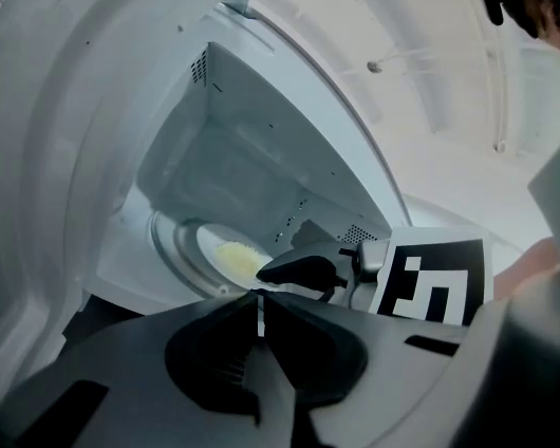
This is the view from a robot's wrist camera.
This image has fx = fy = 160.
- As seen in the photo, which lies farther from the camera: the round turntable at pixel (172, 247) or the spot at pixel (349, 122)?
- the round turntable at pixel (172, 247)
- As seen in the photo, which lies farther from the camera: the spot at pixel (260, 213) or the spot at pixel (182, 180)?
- the spot at pixel (260, 213)
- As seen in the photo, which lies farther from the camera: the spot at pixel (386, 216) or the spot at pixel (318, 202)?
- the spot at pixel (318, 202)
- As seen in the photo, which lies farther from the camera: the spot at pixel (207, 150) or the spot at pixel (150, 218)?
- the spot at pixel (207, 150)
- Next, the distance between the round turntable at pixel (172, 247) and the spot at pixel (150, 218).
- 5.4 cm
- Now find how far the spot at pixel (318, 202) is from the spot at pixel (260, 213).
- 14.1 cm
